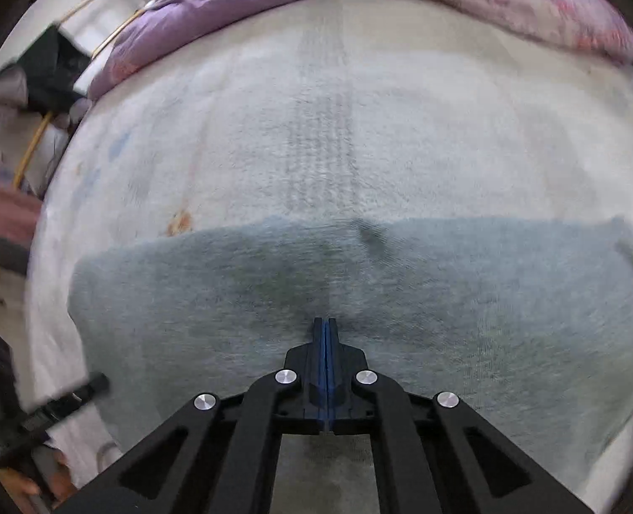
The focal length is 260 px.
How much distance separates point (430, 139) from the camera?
6.74 inches

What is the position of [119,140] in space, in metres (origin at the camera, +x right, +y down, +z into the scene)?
(-0.327, -0.196, 0.307)

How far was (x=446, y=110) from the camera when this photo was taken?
17.5 centimetres

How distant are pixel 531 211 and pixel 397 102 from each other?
140 millimetres

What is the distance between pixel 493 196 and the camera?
0.486ft

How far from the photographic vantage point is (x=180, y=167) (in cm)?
23.4

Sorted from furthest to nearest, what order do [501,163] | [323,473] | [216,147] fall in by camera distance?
[216,147]
[501,163]
[323,473]

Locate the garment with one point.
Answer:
(475,294)

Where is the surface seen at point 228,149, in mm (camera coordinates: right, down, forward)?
(-82, -102, 220)

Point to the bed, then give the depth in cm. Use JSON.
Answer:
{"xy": [217, 129], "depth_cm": 23.4}

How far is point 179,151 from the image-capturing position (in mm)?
242

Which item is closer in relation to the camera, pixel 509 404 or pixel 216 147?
pixel 509 404

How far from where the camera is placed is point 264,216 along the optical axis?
0.189m

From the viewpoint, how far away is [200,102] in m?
0.262

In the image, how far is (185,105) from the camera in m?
0.271

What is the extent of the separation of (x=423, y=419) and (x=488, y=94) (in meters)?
0.263

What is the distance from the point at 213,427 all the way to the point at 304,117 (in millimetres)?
228

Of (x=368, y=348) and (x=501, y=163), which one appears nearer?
(x=368, y=348)

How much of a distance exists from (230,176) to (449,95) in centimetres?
20.9
